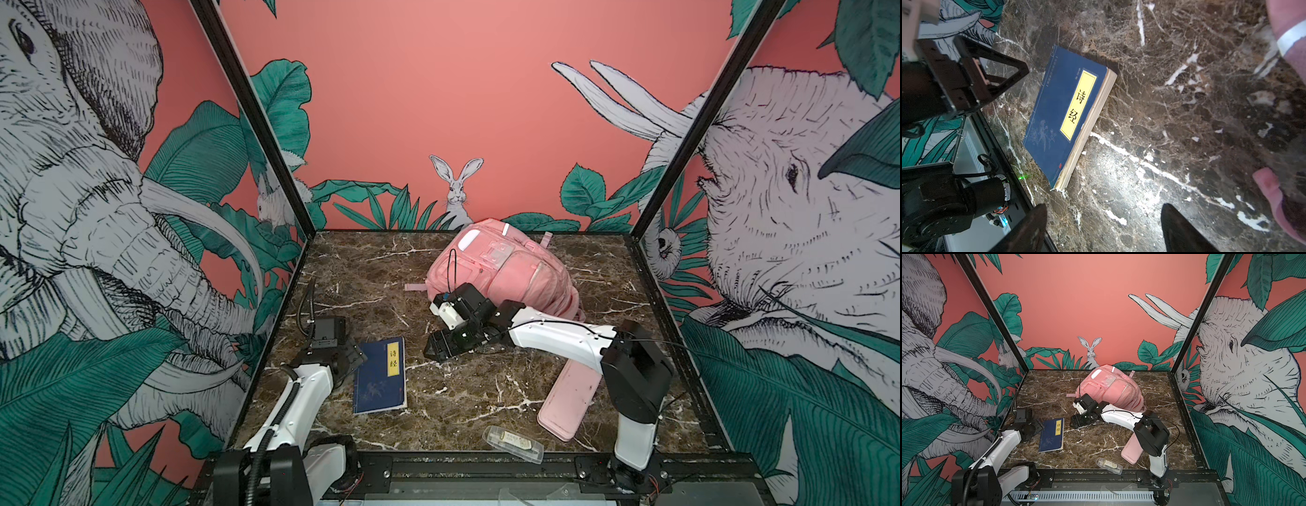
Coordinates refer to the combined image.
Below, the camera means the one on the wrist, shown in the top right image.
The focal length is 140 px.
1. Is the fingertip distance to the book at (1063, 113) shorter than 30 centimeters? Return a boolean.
true
